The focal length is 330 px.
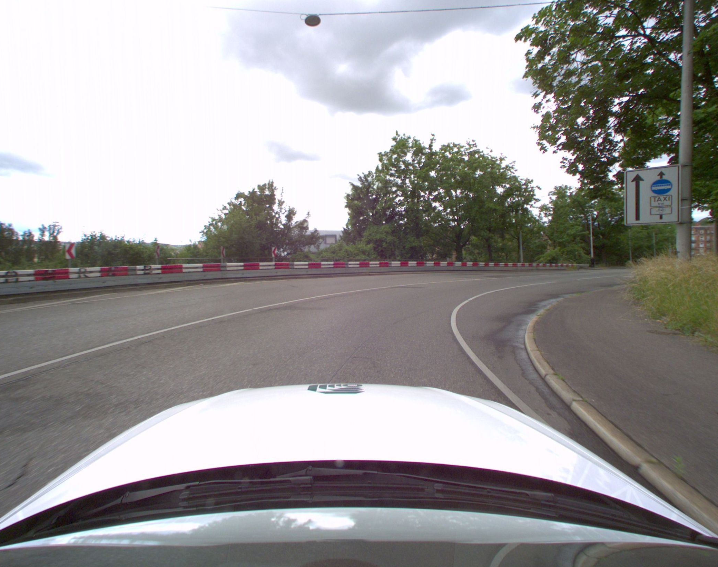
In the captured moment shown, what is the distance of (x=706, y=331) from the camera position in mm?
6241

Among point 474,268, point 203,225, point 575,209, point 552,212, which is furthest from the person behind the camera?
point 575,209

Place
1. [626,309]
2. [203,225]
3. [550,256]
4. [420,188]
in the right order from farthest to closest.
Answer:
1. [550,256]
2. [420,188]
3. [203,225]
4. [626,309]

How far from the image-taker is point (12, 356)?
14.8ft

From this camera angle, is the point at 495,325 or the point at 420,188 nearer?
the point at 495,325

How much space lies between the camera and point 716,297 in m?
6.00

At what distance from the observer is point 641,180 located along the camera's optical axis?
11189 mm

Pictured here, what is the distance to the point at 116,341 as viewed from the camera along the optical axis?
544 cm

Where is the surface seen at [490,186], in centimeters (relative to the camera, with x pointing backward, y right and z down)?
(-3677, 1399, -1040)

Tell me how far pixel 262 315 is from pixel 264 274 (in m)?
9.19

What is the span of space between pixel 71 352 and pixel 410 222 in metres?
30.6

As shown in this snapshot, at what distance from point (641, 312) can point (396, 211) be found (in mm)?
23943

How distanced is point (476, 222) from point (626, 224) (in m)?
23.9

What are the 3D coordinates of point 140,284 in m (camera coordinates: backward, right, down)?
(-12.10, -8.39, 0.04)

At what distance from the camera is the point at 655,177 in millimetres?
12633

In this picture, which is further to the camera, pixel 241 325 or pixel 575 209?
pixel 575 209

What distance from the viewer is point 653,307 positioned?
8.41 meters

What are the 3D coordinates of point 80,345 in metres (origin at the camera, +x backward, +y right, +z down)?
(-5.15, -4.55, 1.00)

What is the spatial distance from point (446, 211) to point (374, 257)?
12.6 m

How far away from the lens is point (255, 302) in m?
10.3

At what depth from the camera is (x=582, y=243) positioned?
63352 mm

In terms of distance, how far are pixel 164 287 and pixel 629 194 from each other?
16.6m

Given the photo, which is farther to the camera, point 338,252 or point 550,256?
point 550,256
